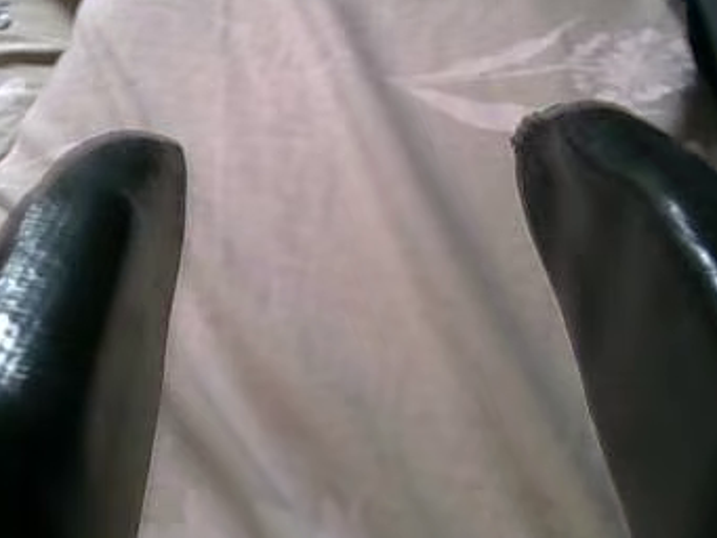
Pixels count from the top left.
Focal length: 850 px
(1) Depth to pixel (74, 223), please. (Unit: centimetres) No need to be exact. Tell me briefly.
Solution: Pixel (74, 223) is at a depth of 7 centimetres.
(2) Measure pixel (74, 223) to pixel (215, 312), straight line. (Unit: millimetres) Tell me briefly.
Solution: The segment joining pixel (74, 223) and pixel (215, 312) has a length of 249 millimetres.
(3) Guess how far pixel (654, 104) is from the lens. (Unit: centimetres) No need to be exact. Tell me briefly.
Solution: The estimated depth of pixel (654, 104) from the camera is 36 centimetres.
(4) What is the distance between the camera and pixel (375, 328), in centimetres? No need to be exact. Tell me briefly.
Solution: Pixel (375, 328) lies at roughly 31 centimetres from the camera.
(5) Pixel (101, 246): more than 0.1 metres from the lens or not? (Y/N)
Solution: N
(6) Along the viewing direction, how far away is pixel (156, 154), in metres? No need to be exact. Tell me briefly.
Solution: The z-distance from the camera to pixel (156, 154) is 0.09 metres.
